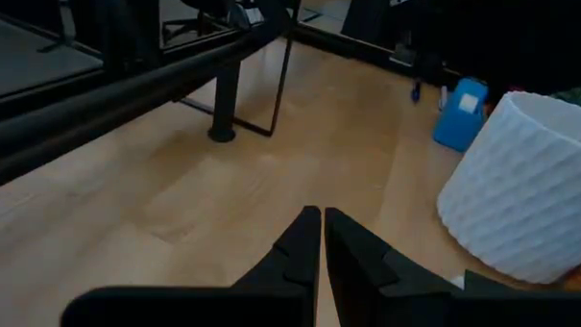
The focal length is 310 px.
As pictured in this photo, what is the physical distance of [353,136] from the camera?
40.1 centimetres

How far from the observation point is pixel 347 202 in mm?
299

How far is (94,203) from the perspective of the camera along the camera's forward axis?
24.2cm

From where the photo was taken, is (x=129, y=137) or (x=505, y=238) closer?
(x=505, y=238)

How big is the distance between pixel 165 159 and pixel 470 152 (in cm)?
27.9

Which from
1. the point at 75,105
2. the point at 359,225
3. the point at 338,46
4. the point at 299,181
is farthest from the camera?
the point at 338,46

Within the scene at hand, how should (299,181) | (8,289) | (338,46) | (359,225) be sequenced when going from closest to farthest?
1. (359,225)
2. (8,289)
3. (299,181)
4. (338,46)

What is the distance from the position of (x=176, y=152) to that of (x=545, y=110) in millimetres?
347

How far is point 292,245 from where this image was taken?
7.4cm

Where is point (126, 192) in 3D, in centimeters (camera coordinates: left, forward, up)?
(13.7, 25.7, -2.4)

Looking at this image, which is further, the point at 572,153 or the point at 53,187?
the point at 53,187

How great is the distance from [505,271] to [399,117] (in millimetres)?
268

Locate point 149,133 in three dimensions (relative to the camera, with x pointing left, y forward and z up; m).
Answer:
(0.148, 0.325, 0.032)

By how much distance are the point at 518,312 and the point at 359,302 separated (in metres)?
0.04

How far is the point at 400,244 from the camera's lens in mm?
269

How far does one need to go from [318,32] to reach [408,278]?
28.06 inches

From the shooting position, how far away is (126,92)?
178mm

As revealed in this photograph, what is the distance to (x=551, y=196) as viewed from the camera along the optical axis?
0.700 feet

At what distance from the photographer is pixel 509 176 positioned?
229 millimetres

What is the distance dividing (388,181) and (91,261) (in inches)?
10.92

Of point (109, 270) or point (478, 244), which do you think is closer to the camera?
point (109, 270)

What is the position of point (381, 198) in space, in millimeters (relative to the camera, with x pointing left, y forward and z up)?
(-92, 314, -36)

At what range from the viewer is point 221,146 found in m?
0.33
